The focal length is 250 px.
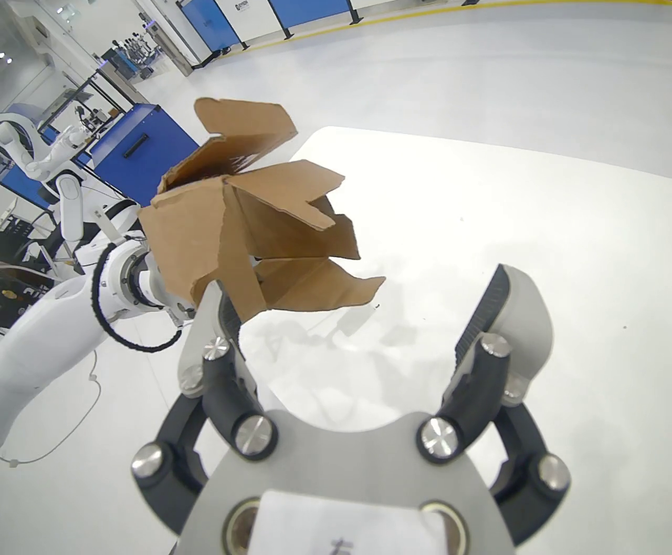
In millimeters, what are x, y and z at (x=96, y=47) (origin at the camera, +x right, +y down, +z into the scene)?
(-4754, -4027, 4049)

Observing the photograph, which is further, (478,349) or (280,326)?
(280,326)

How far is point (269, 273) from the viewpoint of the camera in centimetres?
21.7

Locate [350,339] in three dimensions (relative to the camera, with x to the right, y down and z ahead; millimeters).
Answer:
(7, 121, 398)

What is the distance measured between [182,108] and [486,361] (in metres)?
5.568

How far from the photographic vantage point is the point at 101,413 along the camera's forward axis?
1.436 meters

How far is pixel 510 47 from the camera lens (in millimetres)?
1703

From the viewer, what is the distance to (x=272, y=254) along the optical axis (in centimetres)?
22.6

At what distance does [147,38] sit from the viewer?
449.8 centimetres

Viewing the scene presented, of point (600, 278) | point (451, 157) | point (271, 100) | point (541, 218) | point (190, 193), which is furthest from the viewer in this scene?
point (271, 100)

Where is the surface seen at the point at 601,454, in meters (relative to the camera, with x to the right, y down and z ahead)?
(0.263, 0.201, 0.239)

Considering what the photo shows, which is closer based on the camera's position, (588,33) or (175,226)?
(175,226)

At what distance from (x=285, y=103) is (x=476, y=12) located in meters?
1.937

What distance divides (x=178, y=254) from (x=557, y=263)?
0.446m

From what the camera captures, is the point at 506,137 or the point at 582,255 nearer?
the point at 582,255

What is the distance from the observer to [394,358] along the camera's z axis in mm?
362

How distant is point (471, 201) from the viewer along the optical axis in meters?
0.444

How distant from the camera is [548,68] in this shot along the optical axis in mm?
1467

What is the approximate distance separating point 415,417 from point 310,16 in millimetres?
4819

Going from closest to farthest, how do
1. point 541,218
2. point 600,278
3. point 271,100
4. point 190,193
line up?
1. point 190,193
2. point 600,278
3. point 541,218
4. point 271,100

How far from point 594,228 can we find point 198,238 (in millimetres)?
487

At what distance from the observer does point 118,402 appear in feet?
4.677

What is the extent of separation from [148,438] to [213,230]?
1.758 metres
